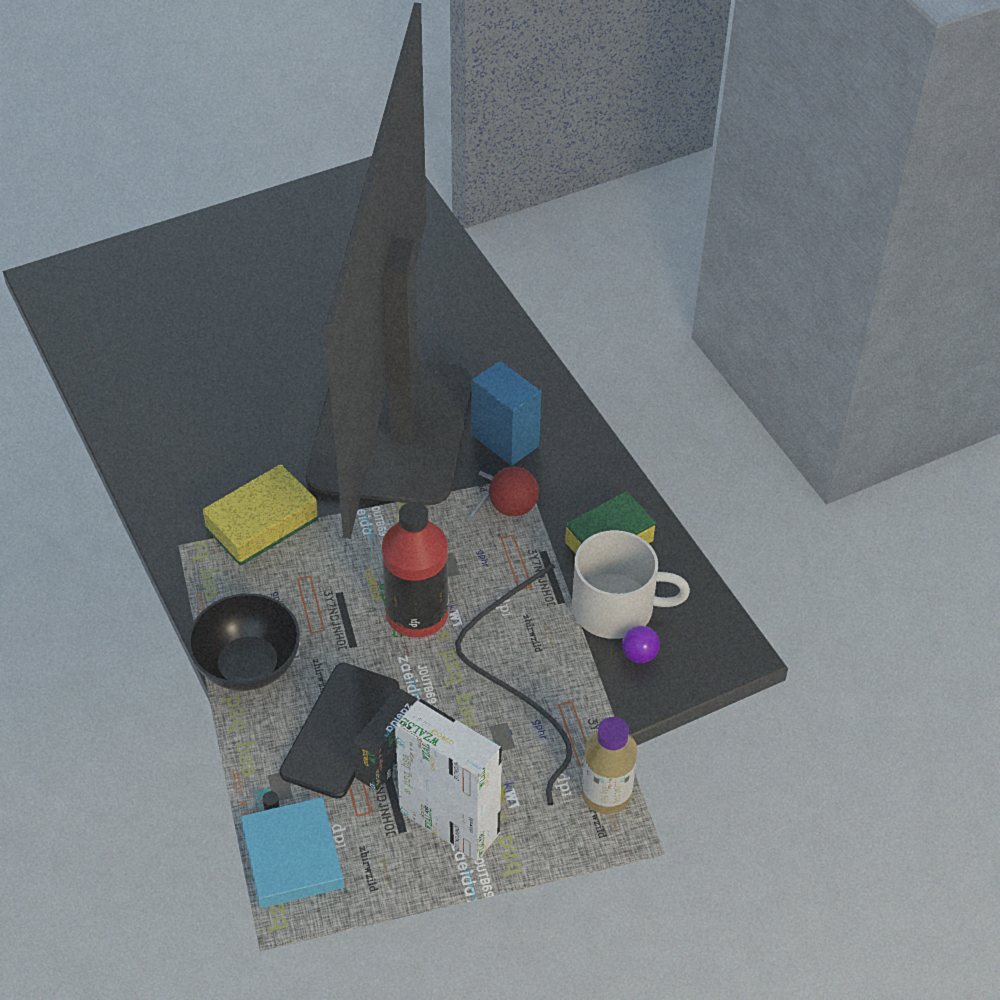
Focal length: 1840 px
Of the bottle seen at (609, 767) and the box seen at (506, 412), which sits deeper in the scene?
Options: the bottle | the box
the box
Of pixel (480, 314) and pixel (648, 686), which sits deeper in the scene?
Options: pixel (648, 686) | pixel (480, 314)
pixel (480, 314)
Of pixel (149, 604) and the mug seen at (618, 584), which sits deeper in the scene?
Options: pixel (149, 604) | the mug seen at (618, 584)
pixel (149, 604)
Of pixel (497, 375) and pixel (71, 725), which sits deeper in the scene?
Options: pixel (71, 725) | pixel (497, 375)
pixel (71, 725)
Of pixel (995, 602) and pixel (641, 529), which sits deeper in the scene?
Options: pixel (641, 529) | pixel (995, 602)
pixel (995, 602)
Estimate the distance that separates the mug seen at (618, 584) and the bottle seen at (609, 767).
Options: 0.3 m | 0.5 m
0.3 m
